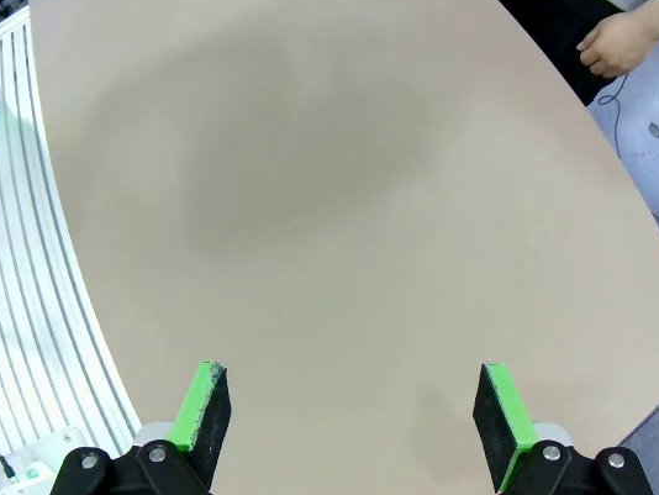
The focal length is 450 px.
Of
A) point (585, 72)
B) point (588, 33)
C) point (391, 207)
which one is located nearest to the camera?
point (391, 207)

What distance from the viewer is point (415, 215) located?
1.406 ft

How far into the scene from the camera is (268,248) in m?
0.415

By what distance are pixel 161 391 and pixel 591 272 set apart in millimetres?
450

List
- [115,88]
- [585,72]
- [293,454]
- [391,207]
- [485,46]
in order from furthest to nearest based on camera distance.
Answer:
[585,72] > [485,46] > [115,88] > [391,207] > [293,454]

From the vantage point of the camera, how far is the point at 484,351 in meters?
0.396

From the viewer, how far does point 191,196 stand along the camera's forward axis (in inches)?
16.81

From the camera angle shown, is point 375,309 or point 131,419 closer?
point 375,309

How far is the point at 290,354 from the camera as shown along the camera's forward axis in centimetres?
39.0

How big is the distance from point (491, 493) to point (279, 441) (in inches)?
8.17

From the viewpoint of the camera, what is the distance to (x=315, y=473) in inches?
14.26

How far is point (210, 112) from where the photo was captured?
452 millimetres

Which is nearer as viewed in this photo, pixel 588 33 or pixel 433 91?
pixel 433 91

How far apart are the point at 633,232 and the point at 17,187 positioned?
860 mm

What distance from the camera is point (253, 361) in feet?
1.271

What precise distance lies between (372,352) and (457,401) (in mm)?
93

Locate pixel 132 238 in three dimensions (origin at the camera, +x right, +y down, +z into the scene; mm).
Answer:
(-195, -9, 414)

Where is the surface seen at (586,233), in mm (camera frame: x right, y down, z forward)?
(279, -16, 430)

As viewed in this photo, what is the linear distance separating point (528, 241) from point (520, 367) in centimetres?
12.8

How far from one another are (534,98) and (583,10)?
29.5 centimetres

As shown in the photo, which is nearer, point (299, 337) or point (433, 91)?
point (299, 337)

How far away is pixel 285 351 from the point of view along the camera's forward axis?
39.1 centimetres

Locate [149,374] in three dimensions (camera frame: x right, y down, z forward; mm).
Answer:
(-167, 117, 380)
